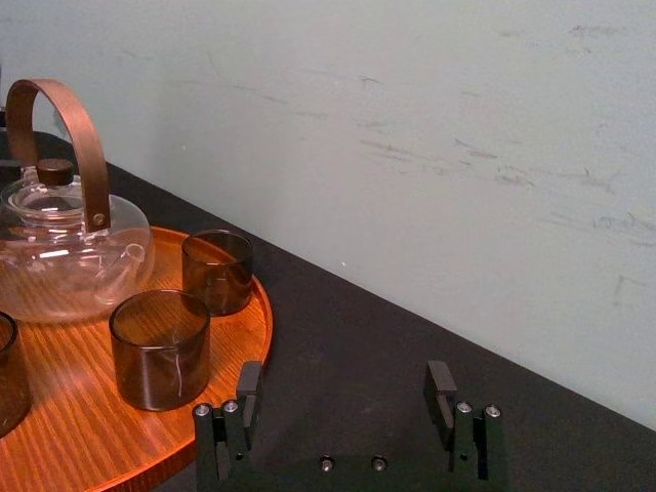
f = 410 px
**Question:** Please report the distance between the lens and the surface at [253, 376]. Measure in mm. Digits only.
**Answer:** 167

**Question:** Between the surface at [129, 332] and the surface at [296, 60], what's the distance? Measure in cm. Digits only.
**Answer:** 32.9

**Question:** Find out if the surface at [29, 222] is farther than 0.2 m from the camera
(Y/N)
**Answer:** Y

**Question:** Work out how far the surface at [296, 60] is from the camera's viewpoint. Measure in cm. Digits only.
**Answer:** 44.6

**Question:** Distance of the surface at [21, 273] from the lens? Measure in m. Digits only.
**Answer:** 0.306

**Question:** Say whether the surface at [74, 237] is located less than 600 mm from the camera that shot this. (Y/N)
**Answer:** Y

